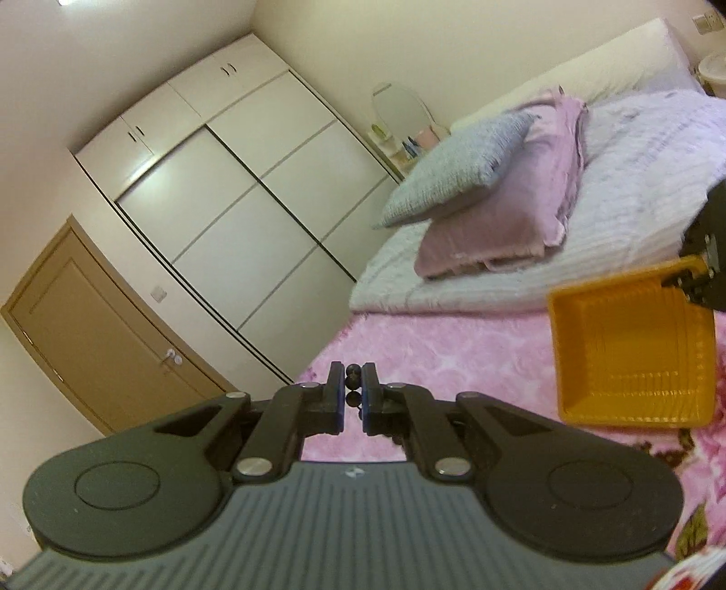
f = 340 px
Is the pink rose-patterned bedspread at column 436, row 345 farther from the camera than the brown door at column 105, row 336, or is it the other way around?
Looks like the brown door.
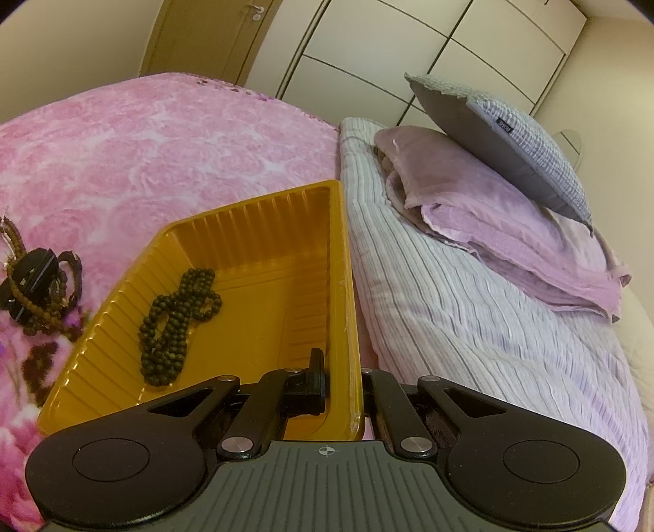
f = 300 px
Is the yellow plastic tray at column 262, row 229 farther from the camera than the spot at pixel column 244, row 489, or is it the other way around?
Looks like the yellow plastic tray at column 262, row 229.
